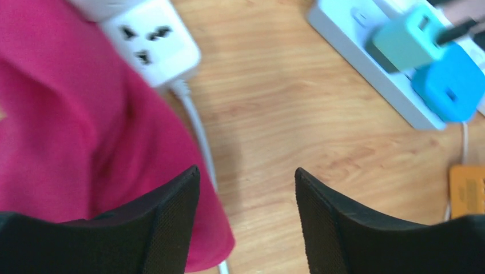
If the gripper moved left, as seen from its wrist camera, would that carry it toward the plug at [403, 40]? no
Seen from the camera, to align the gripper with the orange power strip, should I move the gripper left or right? right
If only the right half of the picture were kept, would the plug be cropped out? no
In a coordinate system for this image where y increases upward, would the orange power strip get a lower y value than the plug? yes
